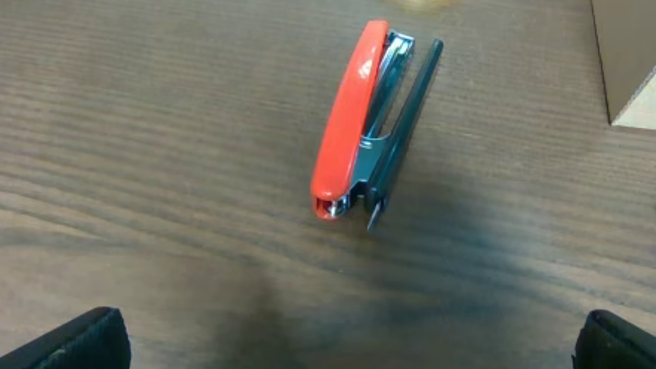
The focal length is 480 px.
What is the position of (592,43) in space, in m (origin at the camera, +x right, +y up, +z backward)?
(0.141, 0.075, -0.247)

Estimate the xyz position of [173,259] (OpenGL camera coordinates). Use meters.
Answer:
(-0.062, -0.030, -0.198)

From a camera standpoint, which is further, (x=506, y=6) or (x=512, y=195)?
(x=506, y=6)

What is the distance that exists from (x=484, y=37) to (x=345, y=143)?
0.368 ft

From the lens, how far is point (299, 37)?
0.255 metres

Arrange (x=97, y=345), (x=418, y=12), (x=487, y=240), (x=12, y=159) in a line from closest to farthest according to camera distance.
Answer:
(x=97, y=345) < (x=487, y=240) < (x=12, y=159) < (x=418, y=12)

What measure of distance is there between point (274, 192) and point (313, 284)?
44mm

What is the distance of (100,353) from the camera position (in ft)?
0.313

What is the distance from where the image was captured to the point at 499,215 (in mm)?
202

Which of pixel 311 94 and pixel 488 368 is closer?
pixel 488 368

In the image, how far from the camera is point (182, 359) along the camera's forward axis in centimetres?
18.0

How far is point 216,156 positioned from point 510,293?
0.452 feet

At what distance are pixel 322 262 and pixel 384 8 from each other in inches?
5.91

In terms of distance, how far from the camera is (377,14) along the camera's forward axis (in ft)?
0.859

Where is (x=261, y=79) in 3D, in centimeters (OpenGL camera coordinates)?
(-3.3, 5.3, -24.2)

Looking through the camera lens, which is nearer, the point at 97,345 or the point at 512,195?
the point at 97,345

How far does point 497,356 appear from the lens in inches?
6.92

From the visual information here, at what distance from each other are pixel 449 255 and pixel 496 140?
0.062 m

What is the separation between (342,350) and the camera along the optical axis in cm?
17.9

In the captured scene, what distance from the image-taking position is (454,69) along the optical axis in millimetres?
241

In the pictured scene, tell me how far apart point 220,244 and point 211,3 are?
145mm

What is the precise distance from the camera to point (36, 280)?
0.196 m

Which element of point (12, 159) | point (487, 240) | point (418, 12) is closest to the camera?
point (487, 240)
